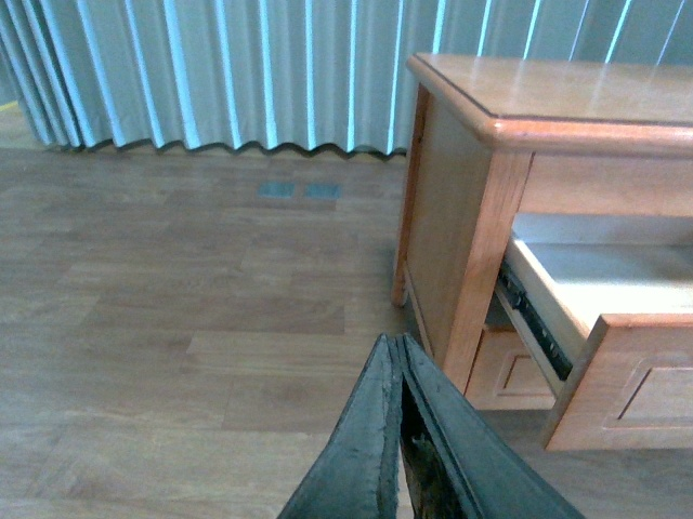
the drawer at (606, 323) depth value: 28.8 cm
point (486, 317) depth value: 50.8 cm
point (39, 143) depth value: 179.2 cm
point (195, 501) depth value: 59.5 cm
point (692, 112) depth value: 41.4 cm
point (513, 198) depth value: 41.3 cm
